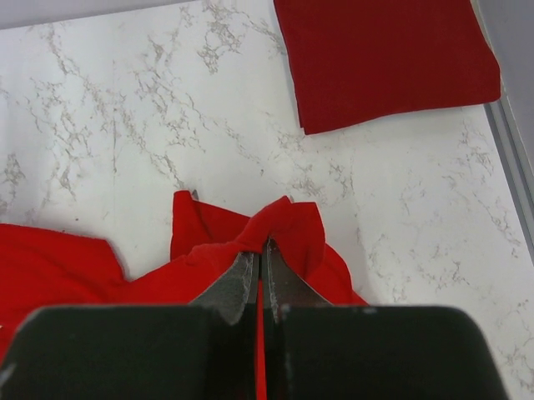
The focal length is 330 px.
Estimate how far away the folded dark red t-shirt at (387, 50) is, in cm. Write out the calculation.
Real size ≈ 24.0 cm
Edges: (289, 68), (481, 33)
Size in the image = √((481 - 289)² + (68 - 33)²) = 195 px
Distance = focal length × real size / size in the image = 330 × 24.0 / 195 = 40.6 cm
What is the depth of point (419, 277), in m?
0.40
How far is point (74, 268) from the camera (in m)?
0.40
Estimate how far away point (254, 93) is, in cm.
46.8
